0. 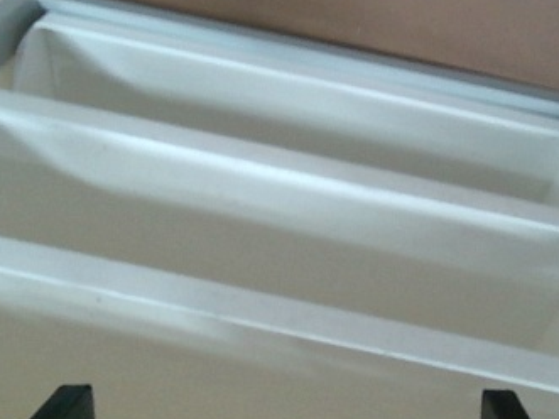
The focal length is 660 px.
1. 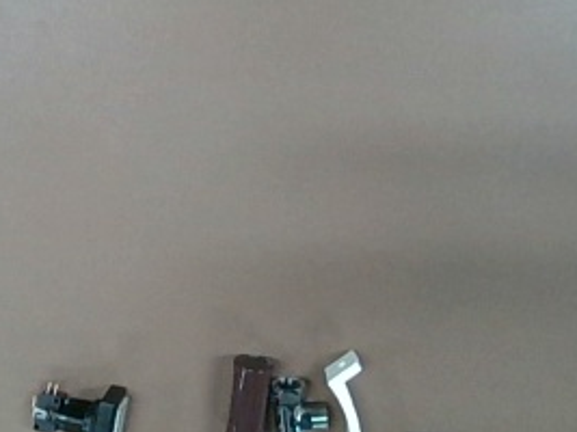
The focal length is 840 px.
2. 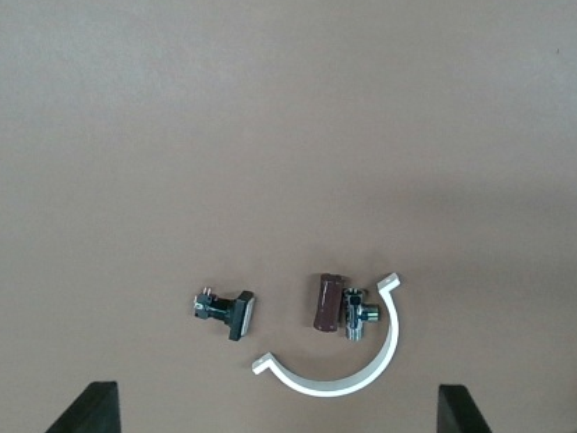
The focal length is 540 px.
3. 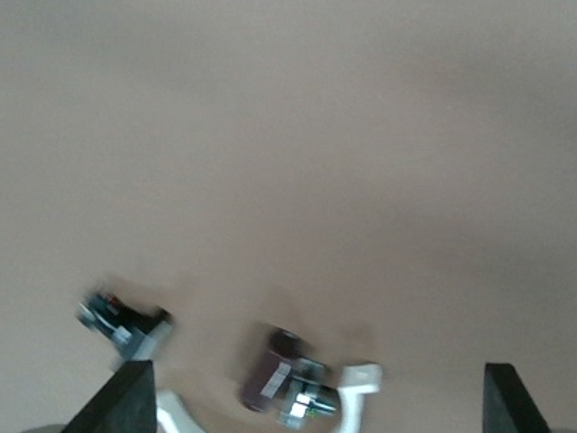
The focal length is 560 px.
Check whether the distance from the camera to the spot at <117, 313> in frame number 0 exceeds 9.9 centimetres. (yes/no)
Yes.
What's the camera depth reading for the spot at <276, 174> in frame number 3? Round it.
39 centimetres.
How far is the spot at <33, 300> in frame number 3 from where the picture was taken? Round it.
47 centimetres.
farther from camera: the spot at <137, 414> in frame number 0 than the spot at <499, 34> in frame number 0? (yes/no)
No.
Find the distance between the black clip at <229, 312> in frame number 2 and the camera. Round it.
61 centimetres.
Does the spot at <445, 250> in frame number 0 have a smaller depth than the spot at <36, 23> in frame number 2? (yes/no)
Yes.
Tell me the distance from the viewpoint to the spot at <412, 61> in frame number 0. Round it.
30 centimetres.
